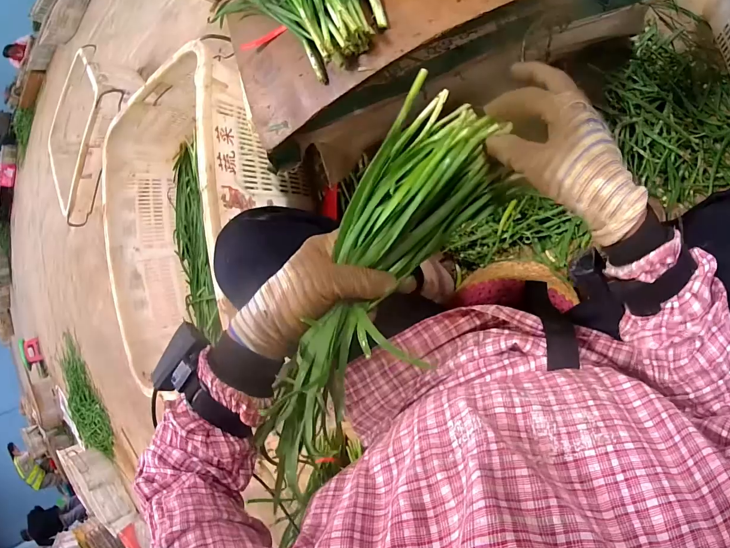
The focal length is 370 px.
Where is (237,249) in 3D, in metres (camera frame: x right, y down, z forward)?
(-0.149, -0.028, 0.408)

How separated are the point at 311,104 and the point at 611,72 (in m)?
0.569

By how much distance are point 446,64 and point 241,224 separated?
14.20 inches

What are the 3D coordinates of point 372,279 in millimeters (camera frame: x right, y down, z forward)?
(6, 4, 305)

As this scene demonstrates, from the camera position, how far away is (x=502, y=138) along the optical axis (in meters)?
0.255

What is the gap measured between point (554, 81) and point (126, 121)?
92.8 centimetres

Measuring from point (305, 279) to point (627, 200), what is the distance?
0.251 meters

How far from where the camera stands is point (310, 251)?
1.048 feet

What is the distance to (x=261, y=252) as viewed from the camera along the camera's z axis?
1.351 ft

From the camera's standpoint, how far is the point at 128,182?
802 mm

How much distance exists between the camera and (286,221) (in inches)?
16.19

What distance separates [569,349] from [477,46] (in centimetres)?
41.9

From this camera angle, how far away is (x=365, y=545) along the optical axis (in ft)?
0.559

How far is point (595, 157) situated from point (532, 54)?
38.1 centimetres

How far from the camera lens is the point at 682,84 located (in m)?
0.444

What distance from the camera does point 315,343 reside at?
0.304 m

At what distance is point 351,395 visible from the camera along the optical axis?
1.346 ft

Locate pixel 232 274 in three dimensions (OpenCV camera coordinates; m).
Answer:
(-0.156, 0.000, 0.412)
